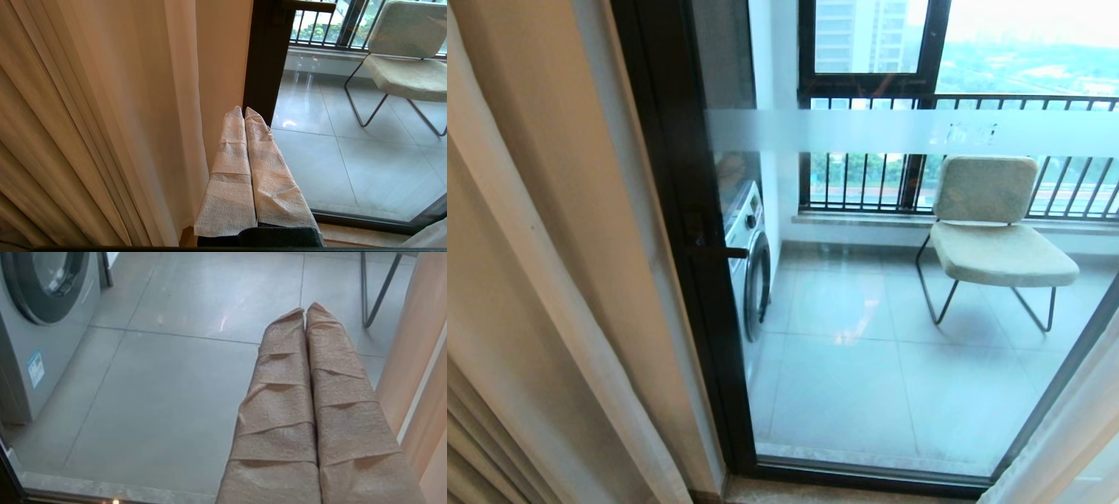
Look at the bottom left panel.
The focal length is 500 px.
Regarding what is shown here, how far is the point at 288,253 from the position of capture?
162.2 centimetres

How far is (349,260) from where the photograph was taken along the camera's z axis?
1585 millimetres

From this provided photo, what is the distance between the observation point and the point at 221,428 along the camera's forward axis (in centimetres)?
123.8

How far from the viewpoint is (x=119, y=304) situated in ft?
5.023
